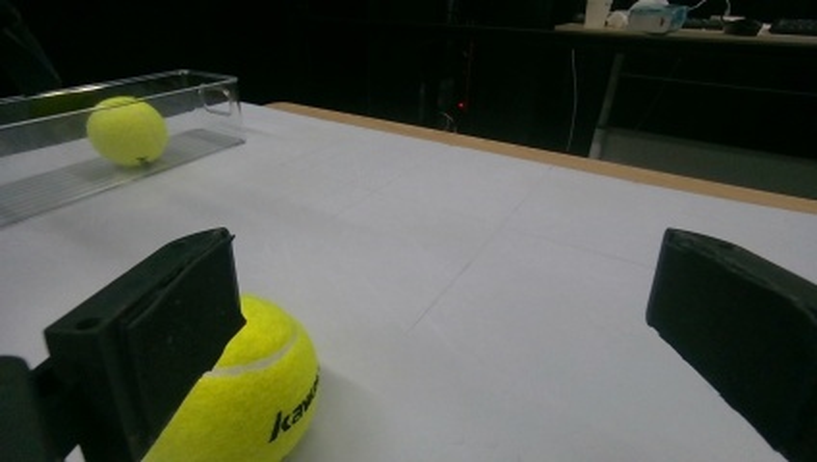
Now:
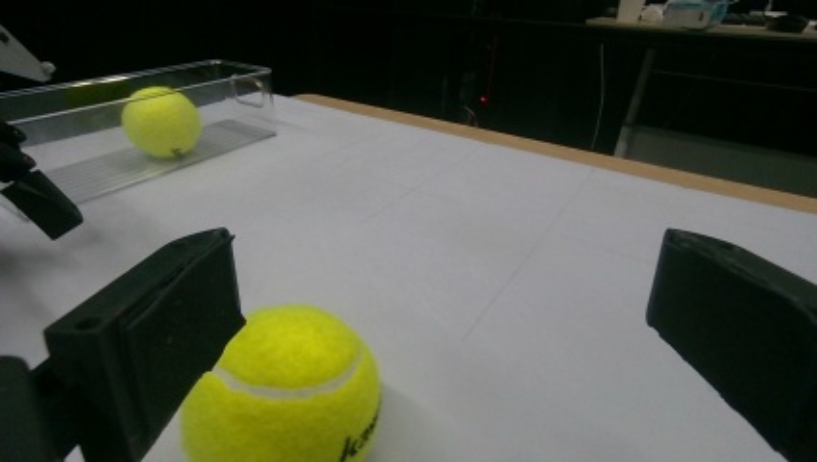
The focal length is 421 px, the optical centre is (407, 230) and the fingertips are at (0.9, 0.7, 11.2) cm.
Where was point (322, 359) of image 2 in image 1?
[254, 339]
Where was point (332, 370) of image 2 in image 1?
[263, 350]
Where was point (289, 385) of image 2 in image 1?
[221, 364]
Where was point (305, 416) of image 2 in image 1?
[235, 392]
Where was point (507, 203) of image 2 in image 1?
[465, 201]
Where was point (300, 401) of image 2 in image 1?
[231, 377]
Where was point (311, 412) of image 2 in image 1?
[240, 388]
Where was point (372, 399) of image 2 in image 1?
[306, 378]
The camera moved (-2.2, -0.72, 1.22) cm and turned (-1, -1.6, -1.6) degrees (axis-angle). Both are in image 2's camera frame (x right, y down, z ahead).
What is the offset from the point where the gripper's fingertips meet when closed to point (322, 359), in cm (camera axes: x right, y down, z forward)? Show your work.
In image 1: (254, 339)
Lens distortion: small
Without the rotation = (254, 339) rotated by (1, 1.6, 1.6) degrees = (265, 326)
Shift in x = 265 - 322 = -57 px
Pixels from centre = 265 - 407 = -142 px
Depth = (focal length * move right - pixels from centre * move ahead) / shift = (421 * (-2.2) - (-142) * 1.22) / (-57) = (-926.2 - (-173.24)) / (-57) = -752.96 / (-57) = 13.2 cm
Right of the camera = (x - centre x) * depth / focal length = (322 - 407) * 13.2 / 421 = -2.7 cm
Down from the camera = (y - centre y) * depth / focal length = (359 - 230) * 13.2 / 421 = 4.0 cm
Offset = (right, down, depth) - fingertips = (-2.7, 4.0, 13.2) - (0.9, 0.7, 11.2) = (-3.6, 3.3, 2.0) cm
Between the fingers? no
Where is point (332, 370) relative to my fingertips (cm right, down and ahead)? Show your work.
In image 1: (263, 350)
Lens distortion: small
Without the rotation = (263, 350) rotated by (1, 1.6, 1.6) degrees = (274, 337)
Shift in x = 274 - 332 = -58 px
Pixels from centre = 274 - 407 = -133 px
Depth = (focal length * move right - pixels from centre * move ahead) / shift = (421 * (-2.2) - (-133) * 1.22) / (-58) = (-926.2 - (-162.26)) / (-58) = -763.94 / (-58) = 13.2 cm
Right of the camera = (x - centre x) * depth / focal length = (332 - 407) * 13.2 / 421 = -2.4 cm
Down from the camera = (y - centre y) * depth / focal length = (370 - 230) * 13.2 / 421 = 4.4 cm
Offset = (right, down, depth) - fingertips = (-2.4, 4.4, 13.2) - (0.9, 0.7, 11.2) = (-3.3, 3.7, 2.0) cm
Between the fingers? no
